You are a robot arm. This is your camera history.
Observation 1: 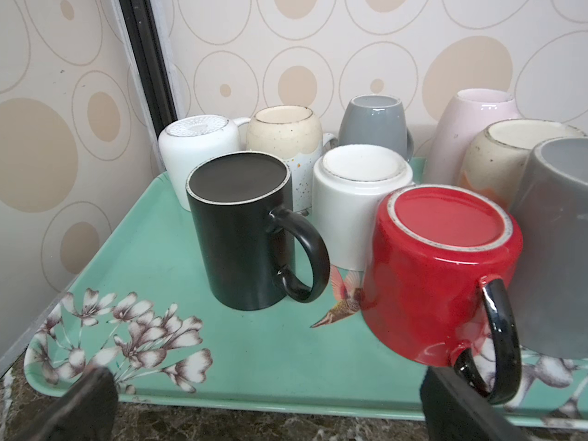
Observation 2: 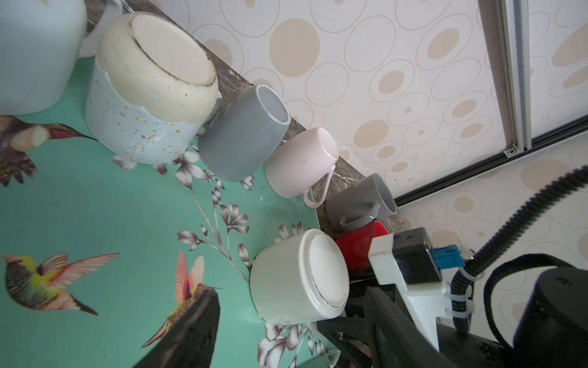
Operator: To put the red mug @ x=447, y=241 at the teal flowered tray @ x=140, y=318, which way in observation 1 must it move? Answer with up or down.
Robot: down
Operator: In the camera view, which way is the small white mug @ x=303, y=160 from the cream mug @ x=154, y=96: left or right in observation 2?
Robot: right
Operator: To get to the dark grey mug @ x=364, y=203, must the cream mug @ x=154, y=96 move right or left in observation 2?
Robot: right
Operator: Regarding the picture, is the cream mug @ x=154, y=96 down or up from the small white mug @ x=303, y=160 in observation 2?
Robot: up
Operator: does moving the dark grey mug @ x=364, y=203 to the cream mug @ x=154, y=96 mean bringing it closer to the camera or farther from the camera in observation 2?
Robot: closer
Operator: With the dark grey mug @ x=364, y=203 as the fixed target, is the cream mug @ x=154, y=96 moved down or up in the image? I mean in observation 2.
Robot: down
